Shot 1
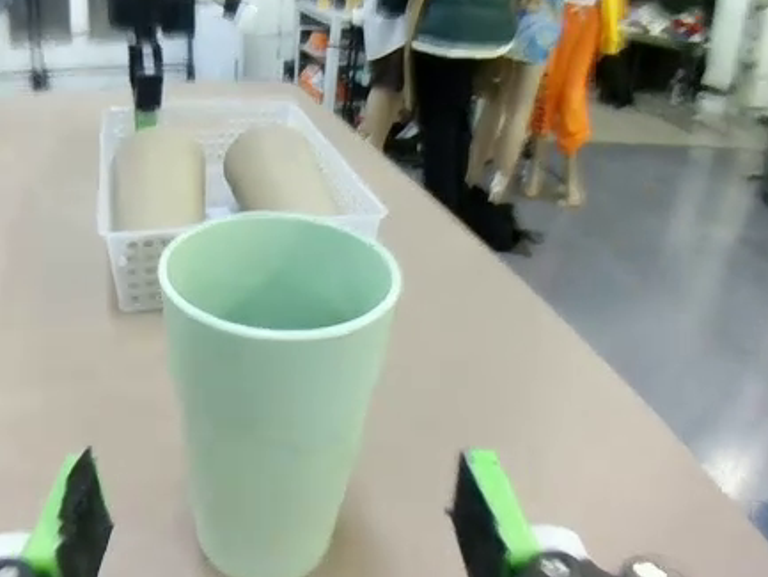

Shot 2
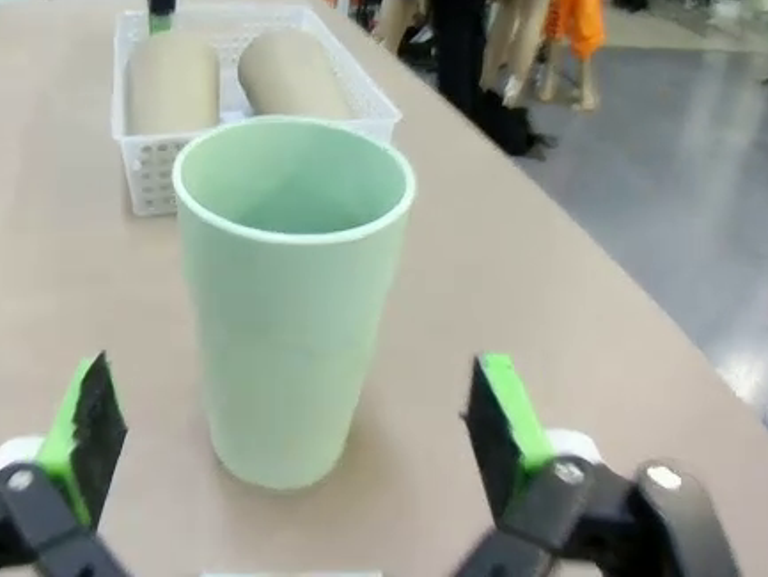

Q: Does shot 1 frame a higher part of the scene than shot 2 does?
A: Yes.
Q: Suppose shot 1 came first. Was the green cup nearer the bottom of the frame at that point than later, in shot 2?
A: Yes.
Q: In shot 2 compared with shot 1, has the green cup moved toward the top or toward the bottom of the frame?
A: Toward the top.
